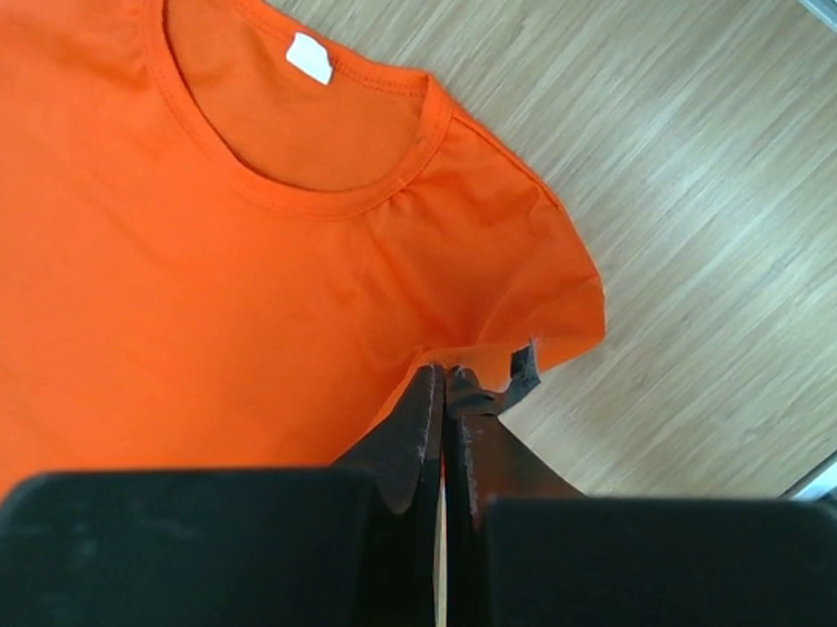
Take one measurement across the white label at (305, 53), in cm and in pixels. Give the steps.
Physical size ≈ 2.6 cm
Edge pixels: (291, 43), (332, 71)
Size in the image = √((332 - 291)² + (71 - 43)²) = 50 px
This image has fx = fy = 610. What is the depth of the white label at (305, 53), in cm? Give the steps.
Distance = focal length · physical size / size in the image = 610 · 2.6 / 50 = 31.7 cm
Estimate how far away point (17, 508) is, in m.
0.033
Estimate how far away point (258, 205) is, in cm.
32.4
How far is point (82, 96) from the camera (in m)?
0.340
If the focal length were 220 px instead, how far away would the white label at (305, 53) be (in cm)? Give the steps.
Distance = focal length · physical size / size in the image = 220 · 2.6 / 50 = 11.4 cm
